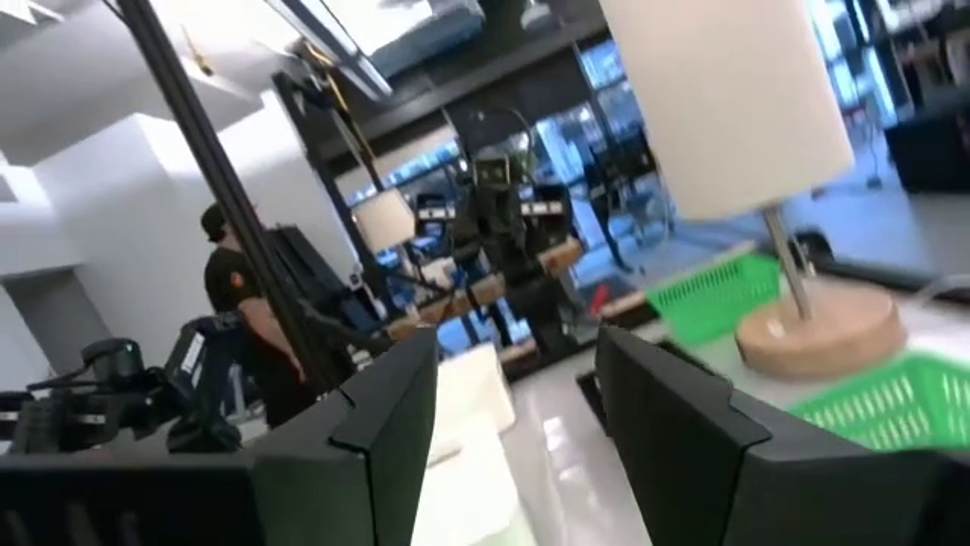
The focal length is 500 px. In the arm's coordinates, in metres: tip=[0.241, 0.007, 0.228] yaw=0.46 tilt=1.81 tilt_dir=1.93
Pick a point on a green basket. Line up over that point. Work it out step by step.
Green basket: pixel (898, 408)
Going straight down, the gripper lands: below the picture
Gap right in the picture ≈ 0.215 m
Gap up in the picture ≈ 0.217 m
Picture right, in the arm's axes = (cos(yaw), sin(yaw)) = (cos(0.46), sin(0.46)) = (0.896, 0.444)
Picture up, in the arm's axes = (-sin(yaw), cos(yaw)) = (-0.444, 0.896)
Move = gap right × picture right + gap up × picture up = 0.215 × (0.896, 0.444) + 0.217 × (-0.444, 0.896) = (0.096, 0.290) m
Target = tip + move = (0.241, 0.007) + (0.096, 0.290) = (0.337, 0.297) m
Length of the move = √(0.096² + 0.290²) = 0.305 m
Lined up already (within 0.02 m)? 0.305 ≥ 0.02, so no
